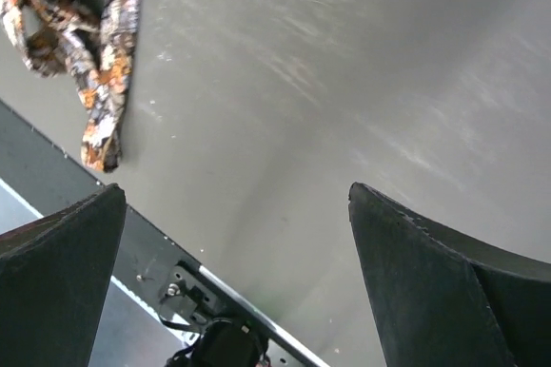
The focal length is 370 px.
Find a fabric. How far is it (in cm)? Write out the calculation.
Location: (82, 44)
Edges: (2, 28), (135, 42)
Apparent span = sqrt((135 - 2)^2 + (42 - 28)^2) = 134 px
True span: about 12.0 cm
Distance = focal length * true span / apparent span = 370 * 12.0 / 134 = 33.1 cm
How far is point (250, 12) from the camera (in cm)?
28.3
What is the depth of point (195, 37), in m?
0.31
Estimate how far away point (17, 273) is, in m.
0.08
